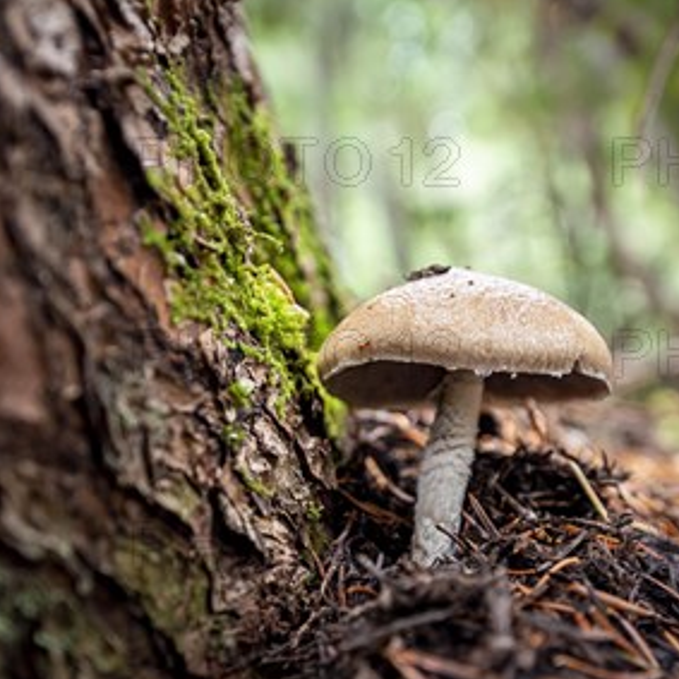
Operator: Give me the depth of the mushroom stem.
[A] 136 centimeters [B] 29 centimeters [C] 63 centimeters
Robot: [B]
Operator: Length of the mushroom stem (longest side)?
[A] 6 centimeters [B] 53 centimeters [C] 25 centimeters [D] 12 centimeters
Robot: [A]
Operator: Could you tell me whether the mushroom stem would fit into a gap 3 centimeters wide?
[A] No [B] Yes
Robot: [B]
